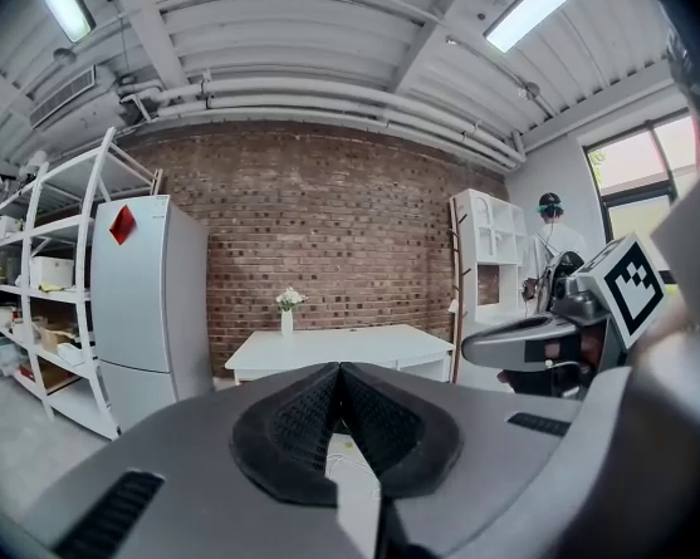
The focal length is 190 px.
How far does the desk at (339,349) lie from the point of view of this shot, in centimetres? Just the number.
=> 102.3
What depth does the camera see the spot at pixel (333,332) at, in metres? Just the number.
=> 1.378
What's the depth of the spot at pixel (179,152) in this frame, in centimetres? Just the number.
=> 107.9
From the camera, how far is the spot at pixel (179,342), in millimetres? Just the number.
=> 763
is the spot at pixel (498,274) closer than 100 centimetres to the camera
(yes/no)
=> no
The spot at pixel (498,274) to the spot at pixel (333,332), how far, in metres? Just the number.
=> 1.941
